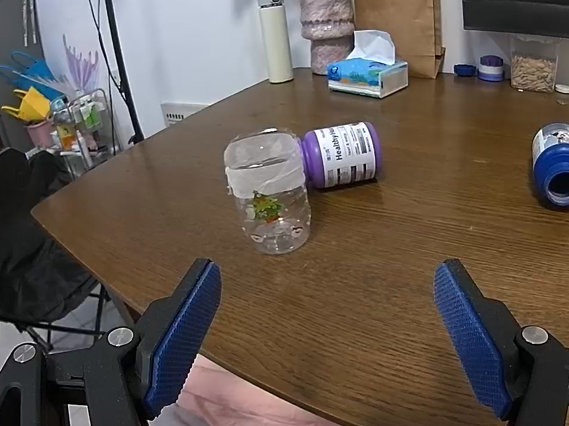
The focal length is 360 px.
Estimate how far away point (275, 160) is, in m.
0.274
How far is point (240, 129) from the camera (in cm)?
59.5
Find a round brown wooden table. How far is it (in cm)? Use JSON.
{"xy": [392, 287], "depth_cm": 26.2}
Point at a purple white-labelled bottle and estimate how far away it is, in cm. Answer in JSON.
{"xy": [343, 154], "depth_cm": 36.7}
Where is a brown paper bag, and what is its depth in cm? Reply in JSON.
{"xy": [398, 13], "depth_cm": 76.1}
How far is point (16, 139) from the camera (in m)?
1.870
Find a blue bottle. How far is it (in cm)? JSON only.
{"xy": [559, 163], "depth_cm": 29.4}
